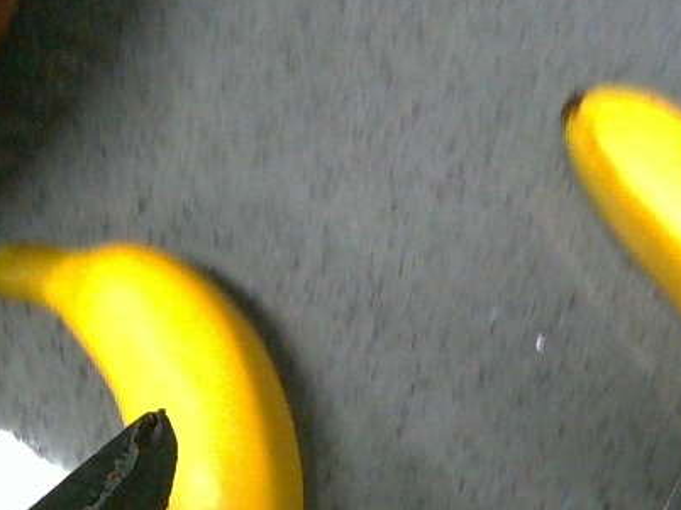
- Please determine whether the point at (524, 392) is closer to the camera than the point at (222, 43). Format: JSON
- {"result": true}
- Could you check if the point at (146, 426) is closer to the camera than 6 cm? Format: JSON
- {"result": false}
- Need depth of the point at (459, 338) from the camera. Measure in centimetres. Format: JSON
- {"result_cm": 19.5}
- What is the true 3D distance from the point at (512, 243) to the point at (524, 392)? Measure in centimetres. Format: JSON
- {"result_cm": 4.6}
